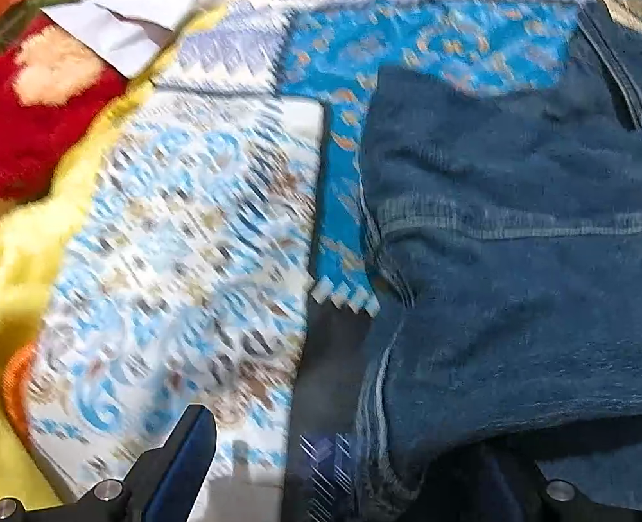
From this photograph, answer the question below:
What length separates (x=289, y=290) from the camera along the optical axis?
0.183m

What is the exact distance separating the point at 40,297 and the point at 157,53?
0.322m

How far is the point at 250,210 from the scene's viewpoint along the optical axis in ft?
0.619

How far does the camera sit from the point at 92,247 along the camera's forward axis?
0.153m

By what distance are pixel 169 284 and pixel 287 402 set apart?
0.072 m

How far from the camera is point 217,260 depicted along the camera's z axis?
16.9cm

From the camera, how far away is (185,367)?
147mm

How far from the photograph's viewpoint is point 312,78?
256mm

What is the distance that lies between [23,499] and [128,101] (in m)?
0.251

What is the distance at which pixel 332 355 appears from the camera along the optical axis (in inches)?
7.01

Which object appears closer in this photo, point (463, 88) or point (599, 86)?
point (599, 86)

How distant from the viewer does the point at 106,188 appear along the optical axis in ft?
0.560

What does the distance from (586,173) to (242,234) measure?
176 millimetres

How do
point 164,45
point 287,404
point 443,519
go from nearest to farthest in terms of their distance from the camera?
point 443,519 < point 287,404 < point 164,45

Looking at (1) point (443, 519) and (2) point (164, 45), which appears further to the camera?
(2) point (164, 45)

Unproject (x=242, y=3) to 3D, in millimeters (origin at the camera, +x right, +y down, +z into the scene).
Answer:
(-78, -258, 327)

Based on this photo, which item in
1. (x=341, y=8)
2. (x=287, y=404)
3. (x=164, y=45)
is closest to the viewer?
(x=287, y=404)

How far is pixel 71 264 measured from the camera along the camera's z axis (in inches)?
5.80

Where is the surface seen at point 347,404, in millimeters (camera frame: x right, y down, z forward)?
(12, 63, 167)

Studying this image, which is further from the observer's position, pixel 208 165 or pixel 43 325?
pixel 208 165

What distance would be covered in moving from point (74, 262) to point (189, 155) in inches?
3.19

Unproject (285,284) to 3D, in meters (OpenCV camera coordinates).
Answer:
(-0.017, 0.011, 0.183)

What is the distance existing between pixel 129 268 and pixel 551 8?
1.151 feet
